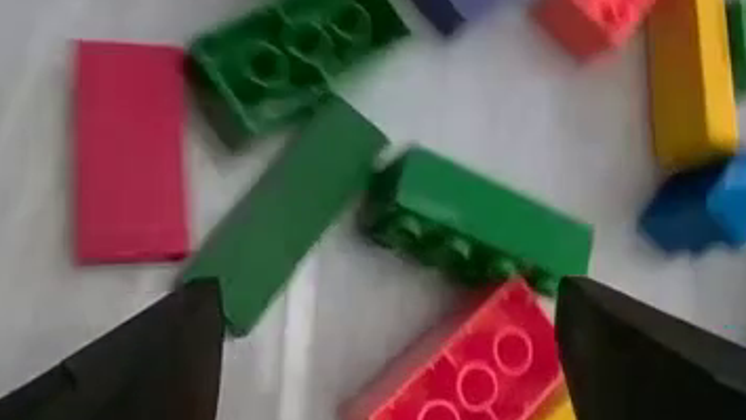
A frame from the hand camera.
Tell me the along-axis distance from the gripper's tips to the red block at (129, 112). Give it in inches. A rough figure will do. Around 3 inches
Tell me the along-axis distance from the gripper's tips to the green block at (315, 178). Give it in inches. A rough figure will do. Around 4 inches
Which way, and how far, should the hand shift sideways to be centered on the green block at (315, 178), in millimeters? Left 11 millimeters
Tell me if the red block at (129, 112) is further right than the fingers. No
